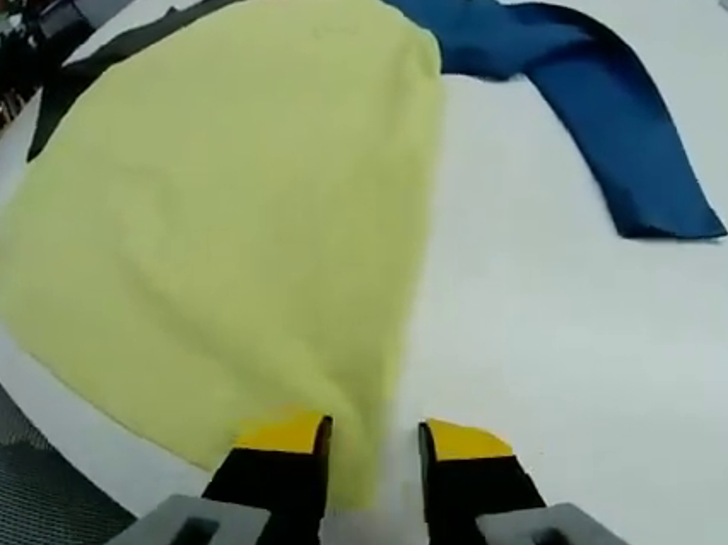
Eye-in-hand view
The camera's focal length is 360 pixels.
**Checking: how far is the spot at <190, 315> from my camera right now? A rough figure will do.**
The spot at <190, 315> is at a depth of 15 cm.

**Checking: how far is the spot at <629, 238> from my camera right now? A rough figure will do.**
The spot at <629, 238> is at a depth of 14 cm.

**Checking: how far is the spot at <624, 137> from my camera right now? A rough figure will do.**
The spot at <624, 137> is at a depth of 17 cm.

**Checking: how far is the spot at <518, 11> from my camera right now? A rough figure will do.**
The spot at <518, 11> is at a depth of 23 cm.

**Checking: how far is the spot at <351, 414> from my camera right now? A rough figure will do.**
The spot at <351, 414> is at a depth of 13 cm.

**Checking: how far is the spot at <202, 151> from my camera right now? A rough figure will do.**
The spot at <202, 151> is at a depth of 19 cm.

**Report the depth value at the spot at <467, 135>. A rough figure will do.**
The camera is separated from the spot at <467, 135> by 18 cm.

